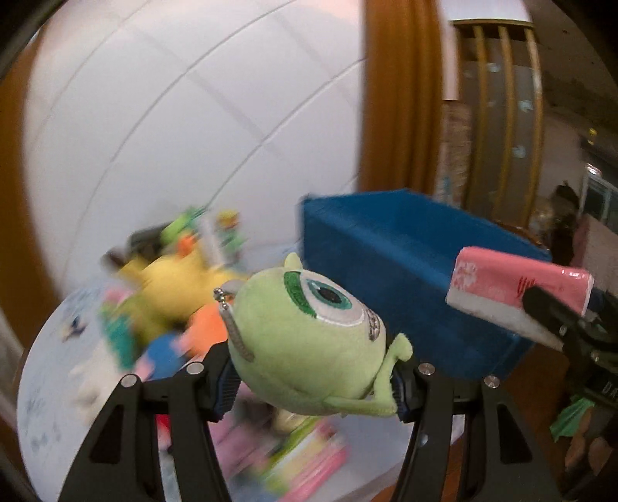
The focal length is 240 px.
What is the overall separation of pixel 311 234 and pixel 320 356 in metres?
0.509

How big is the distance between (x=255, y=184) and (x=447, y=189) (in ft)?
3.519

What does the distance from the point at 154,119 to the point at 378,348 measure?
2.946ft

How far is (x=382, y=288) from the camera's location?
1.310ft

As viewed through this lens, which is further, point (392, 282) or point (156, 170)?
point (156, 170)

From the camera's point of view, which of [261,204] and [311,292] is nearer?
[311,292]

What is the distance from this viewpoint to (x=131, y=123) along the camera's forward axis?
0.533 meters

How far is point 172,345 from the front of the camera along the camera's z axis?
1.084ft

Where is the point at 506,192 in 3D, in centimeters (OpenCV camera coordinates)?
(124.9, -43.4, 106.4)

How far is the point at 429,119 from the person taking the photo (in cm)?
92.0

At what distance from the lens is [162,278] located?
0.360 metres

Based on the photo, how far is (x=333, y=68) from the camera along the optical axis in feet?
2.470

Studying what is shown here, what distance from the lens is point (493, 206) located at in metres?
1.194

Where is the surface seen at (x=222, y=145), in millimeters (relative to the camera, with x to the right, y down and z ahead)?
(-307, -412, 739)

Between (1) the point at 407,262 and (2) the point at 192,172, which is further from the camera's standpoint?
(2) the point at 192,172

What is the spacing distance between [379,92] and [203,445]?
110.8 cm

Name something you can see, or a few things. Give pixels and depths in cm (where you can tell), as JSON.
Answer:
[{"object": "table", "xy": [46, 386]}, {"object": "green plush", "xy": [309, 340], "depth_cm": 7.2}]

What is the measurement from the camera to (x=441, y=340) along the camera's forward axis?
1.014 ft
